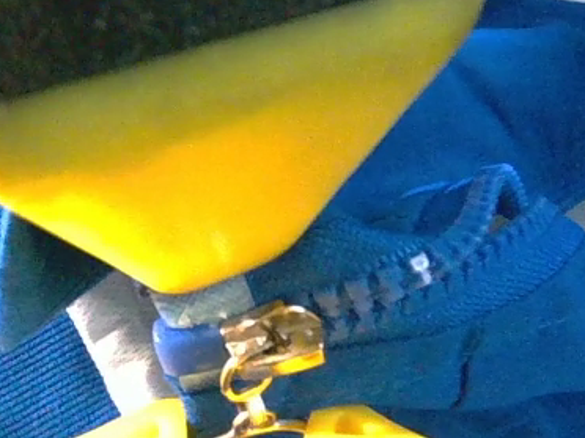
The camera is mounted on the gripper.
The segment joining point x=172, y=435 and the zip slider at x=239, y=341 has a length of 17 millimeters.
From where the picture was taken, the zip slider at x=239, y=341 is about 72 millimeters away.
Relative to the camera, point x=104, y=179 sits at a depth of 37 millimeters.
